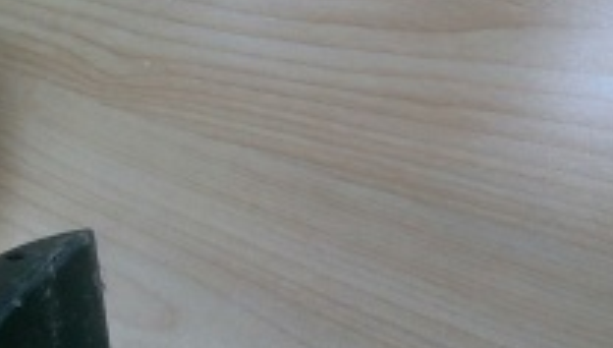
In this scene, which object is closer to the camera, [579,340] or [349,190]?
[579,340]

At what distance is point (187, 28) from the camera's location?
194 millimetres

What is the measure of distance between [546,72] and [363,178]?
0.205 ft

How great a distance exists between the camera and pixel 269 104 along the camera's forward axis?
0.17 m

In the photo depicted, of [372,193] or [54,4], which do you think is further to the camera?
[54,4]

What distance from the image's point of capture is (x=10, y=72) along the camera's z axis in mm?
186

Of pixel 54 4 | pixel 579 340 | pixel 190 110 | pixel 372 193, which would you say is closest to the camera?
pixel 579 340

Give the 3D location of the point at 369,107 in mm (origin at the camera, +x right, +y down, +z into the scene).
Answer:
(17, -17, 166)

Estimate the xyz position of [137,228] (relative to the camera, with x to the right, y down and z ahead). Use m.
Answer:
(-0.037, 0.012, 0.145)

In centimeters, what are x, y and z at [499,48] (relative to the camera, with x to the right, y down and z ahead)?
(5.5, -3.5, 17.9)

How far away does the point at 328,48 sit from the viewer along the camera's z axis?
0.603 ft

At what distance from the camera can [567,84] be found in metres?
0.17

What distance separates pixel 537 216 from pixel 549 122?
0.03 meters

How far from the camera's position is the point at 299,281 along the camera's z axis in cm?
13.2

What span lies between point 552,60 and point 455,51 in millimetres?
27

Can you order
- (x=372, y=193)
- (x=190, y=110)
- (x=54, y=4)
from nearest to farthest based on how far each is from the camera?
(x=372, y=193) < (x=190, y=110) < (x=54, y=4)

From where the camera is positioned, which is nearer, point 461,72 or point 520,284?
point 520,284

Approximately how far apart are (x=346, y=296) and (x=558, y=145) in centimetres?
6.6

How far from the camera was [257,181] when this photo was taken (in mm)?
152

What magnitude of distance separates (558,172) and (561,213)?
13 mm

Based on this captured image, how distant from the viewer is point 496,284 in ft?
0.42

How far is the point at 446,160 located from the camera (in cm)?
15.2

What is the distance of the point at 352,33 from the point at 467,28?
0.03m
